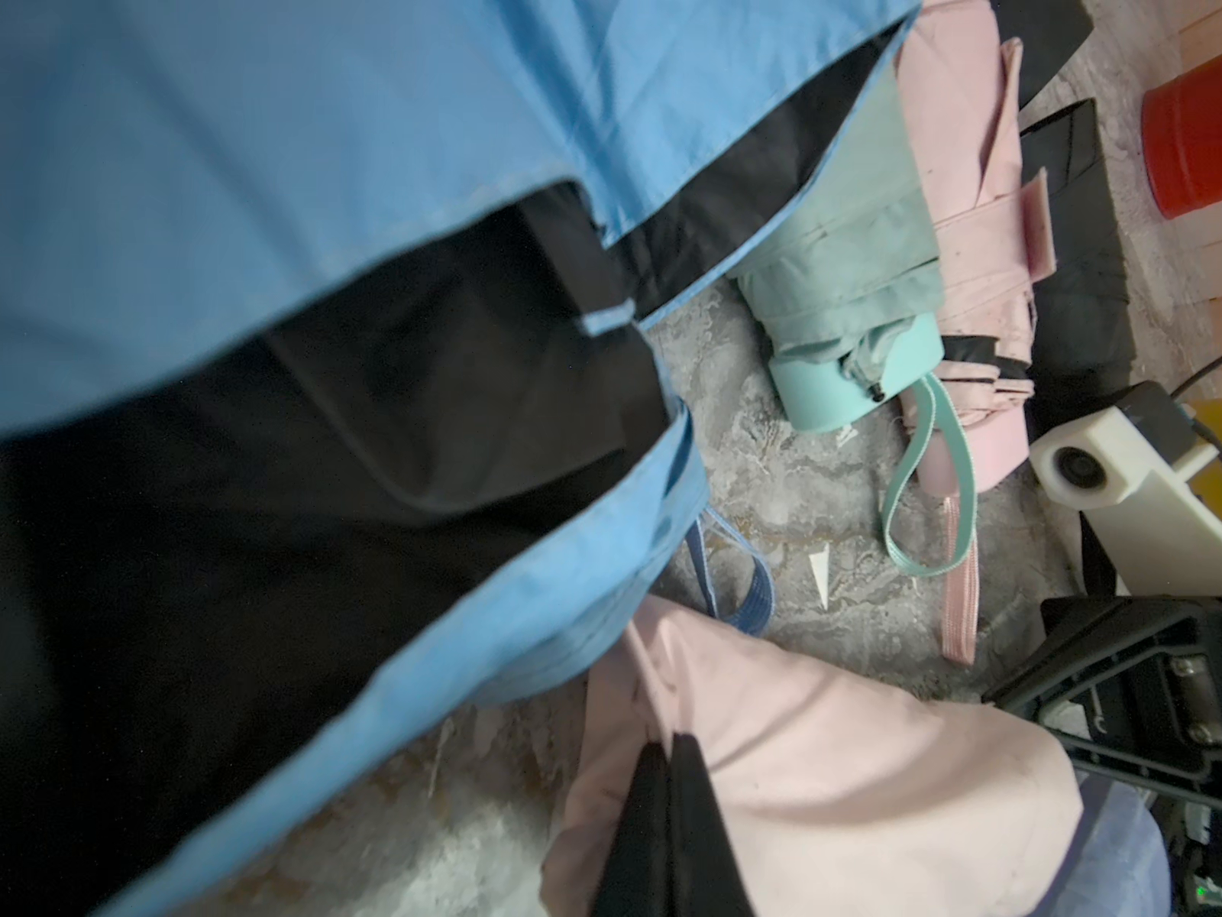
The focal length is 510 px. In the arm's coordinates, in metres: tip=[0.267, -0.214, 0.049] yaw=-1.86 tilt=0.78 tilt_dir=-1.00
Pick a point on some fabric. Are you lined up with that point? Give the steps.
Fabric: pixel (217, 154)
Spot straight below the gripper: (590, 703)
Offset right in the picture ≈ -0.062 m
Offset up in the picture ≈ 0.063 m
Picture right, in the arm's axes = (cos(yaw), sin(yaw)) = (cos(-1.86), sin(-1.86)) = (-0.285, -0.958)
Picture up, in the arm's axes = (-sin(yaw), cos(yaw)) = (0.958, -0.285)
Move = offset right × picture right + offset up × picture up = -0.062 × (-0.285, -0.958) + 0.063 × (0.958, -0.285) = (0.078, 0.041) m
Goal = tip + move = (0.267, -0.214) + (0.078, 0.041) = (0.345, -0.173) m
Length of the move = √(0.078² + 0.041²) = 0.088 m
Lined up (within 0.02 m)? 0.088 ≥ 0.02, so no
